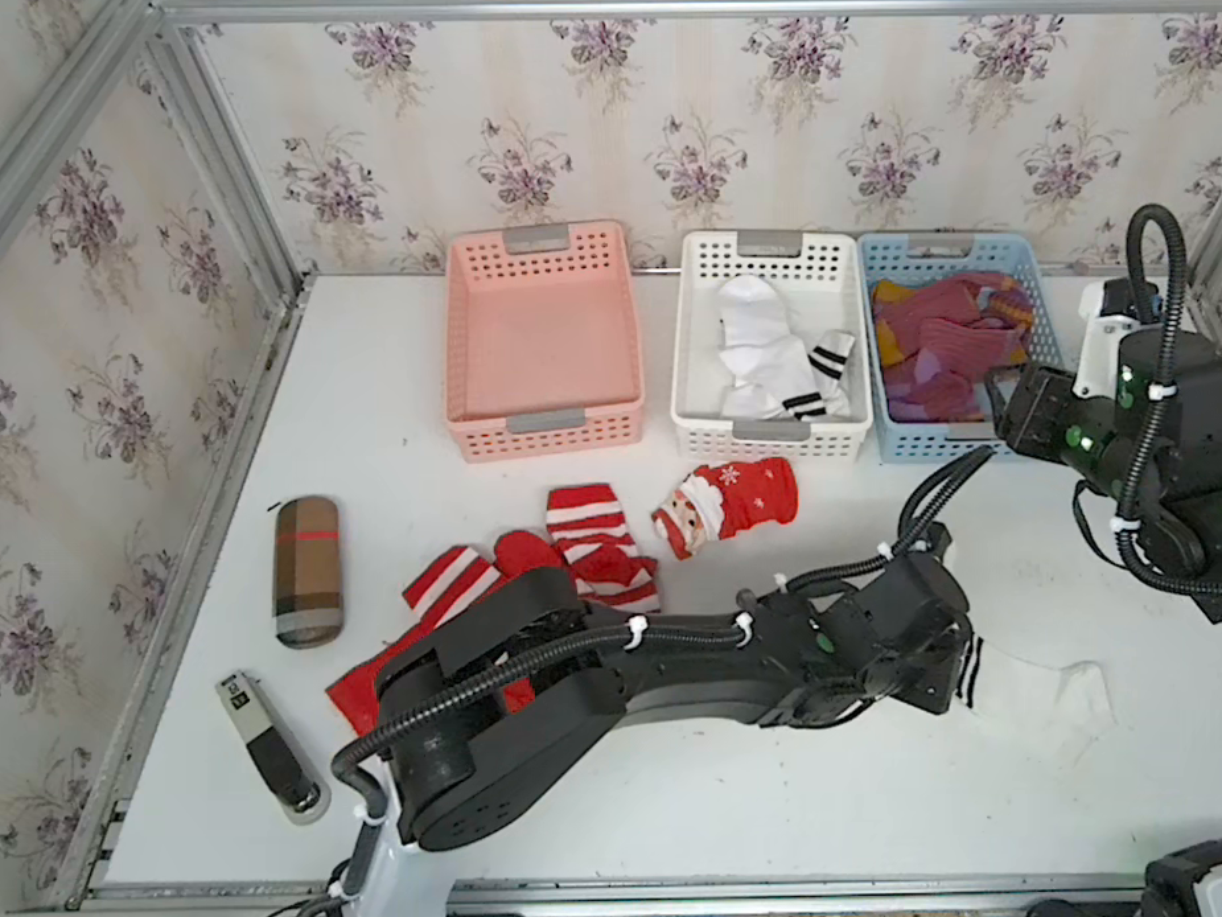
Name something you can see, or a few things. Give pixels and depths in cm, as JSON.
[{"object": "brown plaid glasses case", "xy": [308, 601], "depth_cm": 90.8}]
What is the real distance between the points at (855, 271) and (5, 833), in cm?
94.3
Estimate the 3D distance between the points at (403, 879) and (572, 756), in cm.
16.5
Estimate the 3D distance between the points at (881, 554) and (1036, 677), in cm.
31.3
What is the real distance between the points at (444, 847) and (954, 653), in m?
0.424
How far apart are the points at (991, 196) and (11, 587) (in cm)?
107.6
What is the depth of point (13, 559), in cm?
79.2
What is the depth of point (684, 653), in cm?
55.3
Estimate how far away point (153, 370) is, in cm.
97.7
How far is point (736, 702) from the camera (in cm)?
59.3
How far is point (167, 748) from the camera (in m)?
0.860
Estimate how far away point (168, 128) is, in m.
1.017
